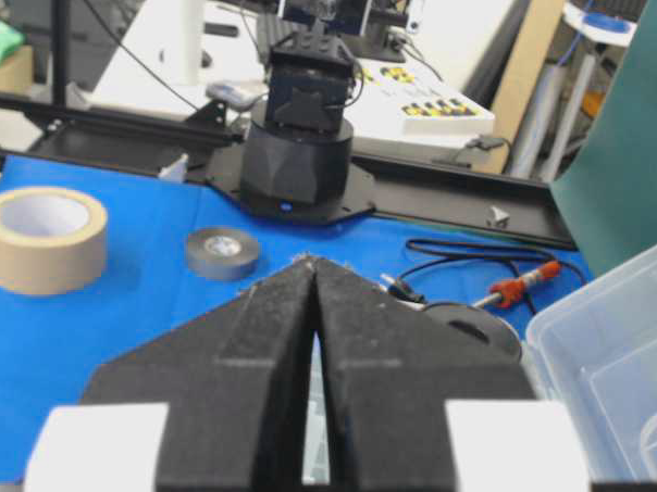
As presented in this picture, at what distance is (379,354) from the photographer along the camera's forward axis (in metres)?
0.095

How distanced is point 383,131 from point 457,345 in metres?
0.962

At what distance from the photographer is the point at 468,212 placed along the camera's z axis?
84.2 cm

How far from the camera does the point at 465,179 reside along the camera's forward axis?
0.903m

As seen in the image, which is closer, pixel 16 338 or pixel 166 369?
pixel 166 369

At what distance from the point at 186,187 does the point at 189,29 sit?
1.328ft

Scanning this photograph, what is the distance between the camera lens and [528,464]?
0.076 metres

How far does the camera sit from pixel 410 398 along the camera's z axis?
0.268ft

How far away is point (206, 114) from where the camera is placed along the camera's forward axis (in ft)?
3.246

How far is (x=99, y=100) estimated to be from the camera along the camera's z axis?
1.079 metres

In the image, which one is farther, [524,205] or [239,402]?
[524,205]

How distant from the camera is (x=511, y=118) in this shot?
2434 mm

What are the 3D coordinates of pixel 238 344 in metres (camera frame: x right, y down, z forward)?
(-0.013, 0.014, 0.099)

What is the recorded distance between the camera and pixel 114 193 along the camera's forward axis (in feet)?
2.612

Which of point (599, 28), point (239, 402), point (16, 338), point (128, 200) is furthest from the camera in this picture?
point (599, 28)

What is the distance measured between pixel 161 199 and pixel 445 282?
0.330m

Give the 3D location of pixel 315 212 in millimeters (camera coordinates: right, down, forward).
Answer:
(-14, -37, 769)

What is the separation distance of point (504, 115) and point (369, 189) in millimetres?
1735

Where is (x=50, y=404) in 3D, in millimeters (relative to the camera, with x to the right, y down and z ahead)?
(-198, 113, 501)

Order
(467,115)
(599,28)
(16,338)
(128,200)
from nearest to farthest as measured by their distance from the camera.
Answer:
1. (16,338)
2. (128,200)
3. (467,115)
4. (599,28)

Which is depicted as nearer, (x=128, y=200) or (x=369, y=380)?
(x=369, y=380)

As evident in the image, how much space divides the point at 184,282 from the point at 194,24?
609mm

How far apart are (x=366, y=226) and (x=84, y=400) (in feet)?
2.322
